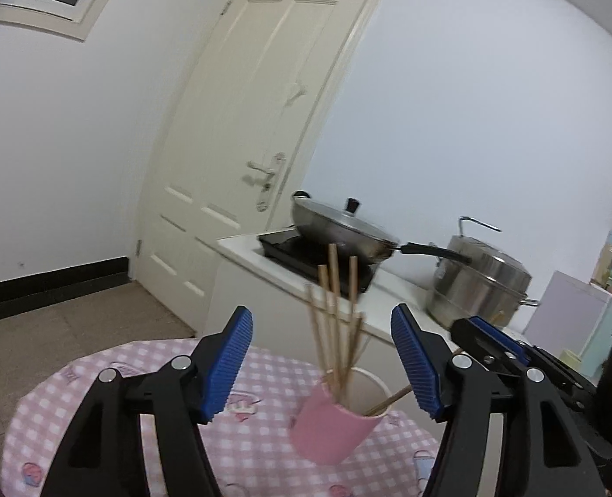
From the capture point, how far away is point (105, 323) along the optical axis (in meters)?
1.065

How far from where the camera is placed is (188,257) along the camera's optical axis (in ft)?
4.291

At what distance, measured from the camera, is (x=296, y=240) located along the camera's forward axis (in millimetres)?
729

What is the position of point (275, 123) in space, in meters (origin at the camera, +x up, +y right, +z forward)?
(0.522, -0.133, 1.046)

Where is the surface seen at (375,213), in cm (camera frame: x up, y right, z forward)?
(12.8, 25.3, 96.2)

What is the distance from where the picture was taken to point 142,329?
117.6 cm

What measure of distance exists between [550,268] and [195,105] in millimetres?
1810

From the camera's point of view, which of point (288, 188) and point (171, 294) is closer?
point (288, 188)

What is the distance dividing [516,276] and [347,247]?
0.445 meters

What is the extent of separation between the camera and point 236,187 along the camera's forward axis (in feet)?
3.776

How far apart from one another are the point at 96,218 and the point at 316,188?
123.1 cm

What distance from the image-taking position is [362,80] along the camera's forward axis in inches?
35.52

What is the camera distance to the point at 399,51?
0.829 metres

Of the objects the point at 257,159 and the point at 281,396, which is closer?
the point at 281,396

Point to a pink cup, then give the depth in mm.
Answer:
(333, 426), 225 mm

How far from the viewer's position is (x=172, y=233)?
1333mm

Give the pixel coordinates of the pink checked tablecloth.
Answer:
(54, 406)

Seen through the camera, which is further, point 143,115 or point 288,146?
point 143,115

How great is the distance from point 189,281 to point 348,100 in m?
1.151
